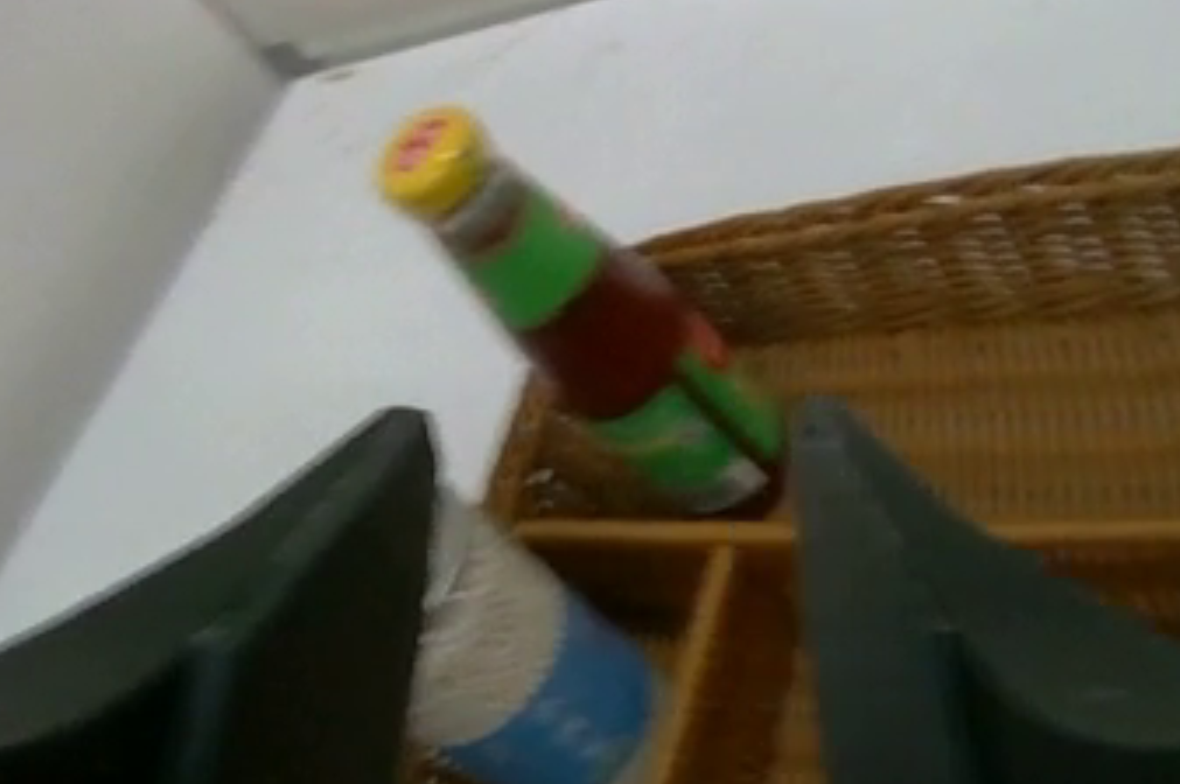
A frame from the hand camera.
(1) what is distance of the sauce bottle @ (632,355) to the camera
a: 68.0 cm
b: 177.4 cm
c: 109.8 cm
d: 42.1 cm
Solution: d
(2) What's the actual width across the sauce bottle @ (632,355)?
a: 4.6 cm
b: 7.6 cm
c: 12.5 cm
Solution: a
